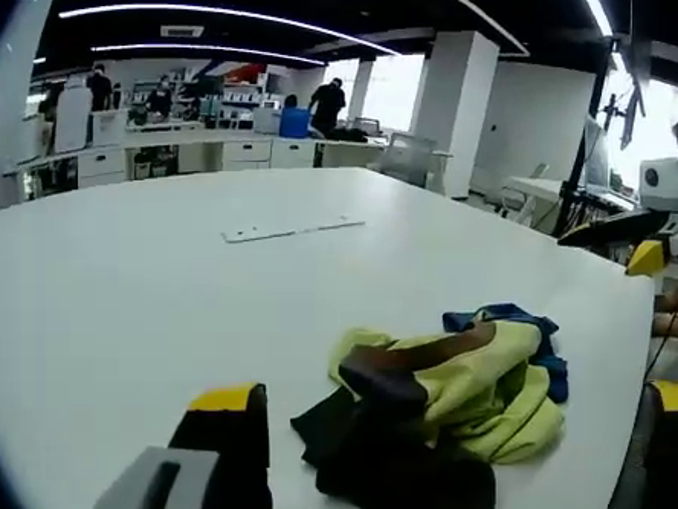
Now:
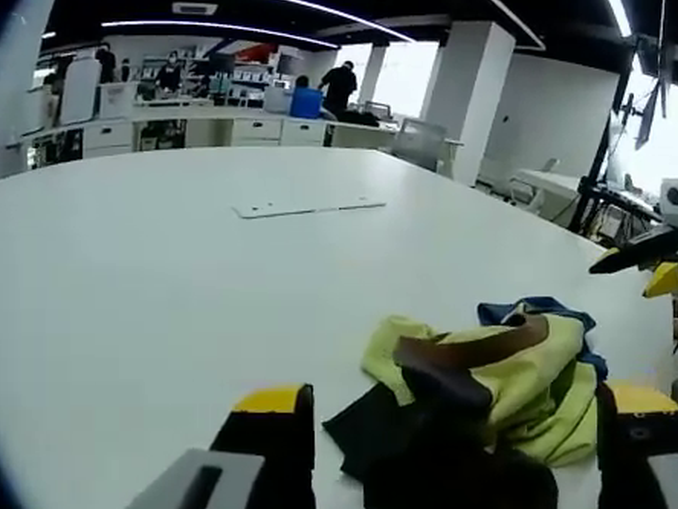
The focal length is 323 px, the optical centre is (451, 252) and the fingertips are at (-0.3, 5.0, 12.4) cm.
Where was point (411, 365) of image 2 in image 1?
[355, 369]
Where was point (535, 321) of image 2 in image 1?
[482, 327]
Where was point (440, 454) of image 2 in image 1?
[381, 447]
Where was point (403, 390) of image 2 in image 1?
[353, 391]
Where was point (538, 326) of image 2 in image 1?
[483, 332]
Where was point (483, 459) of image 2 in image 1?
[423, 454]
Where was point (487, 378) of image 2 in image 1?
[428, 380]
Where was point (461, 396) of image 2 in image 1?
[393, 396]
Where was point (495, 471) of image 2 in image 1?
[432, 467]
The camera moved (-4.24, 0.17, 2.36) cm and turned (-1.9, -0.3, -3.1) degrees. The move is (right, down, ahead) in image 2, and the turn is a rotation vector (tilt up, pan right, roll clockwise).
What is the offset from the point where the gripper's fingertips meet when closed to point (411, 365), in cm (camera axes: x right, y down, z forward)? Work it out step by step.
Same point in image 1: (355, 369)
Lens distortion: too large to triangulate
Estimated depth ≈ 16.3 cm
Right of the camera ≈ -2.1 cm
Down from the camera ≈ 6.0 cm
Offset = (right, down, depth) - fingertips = (-2.1, 6.0, 16.3) - (-0.3, 5.0, 12.4) = (-1.8, 1.0, 3.9) cm
Between the fingers? no
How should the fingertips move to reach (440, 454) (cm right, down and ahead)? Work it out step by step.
Same point in image 1: (381, 447)
Lens distortion: too large to triangulate
Estimated depth ≈ 14.9 cm
Right of the camera ≈ -0.6 cm
Down from the camera ≈ 10.9 cm
Offset = (right, down, depth) - fingertips = (-0.6, 10.9, 14.9) - (-0.3, 5.0, 12.4) = (-0.3, 5.9, 2.5) cm
Between the fingers? no
